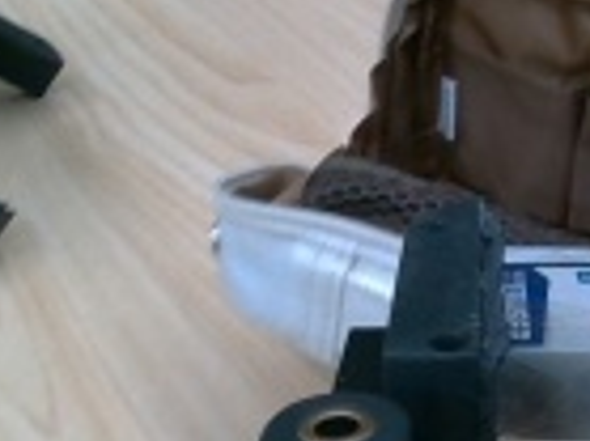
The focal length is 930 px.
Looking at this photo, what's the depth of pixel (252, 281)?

22.1 cm

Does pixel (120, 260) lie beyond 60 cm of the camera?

No

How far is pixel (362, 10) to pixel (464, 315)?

34.2 cm

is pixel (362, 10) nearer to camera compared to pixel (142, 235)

No

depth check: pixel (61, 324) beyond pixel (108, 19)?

No

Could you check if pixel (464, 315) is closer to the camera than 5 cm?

No

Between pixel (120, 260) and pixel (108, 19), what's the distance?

14.6 cm

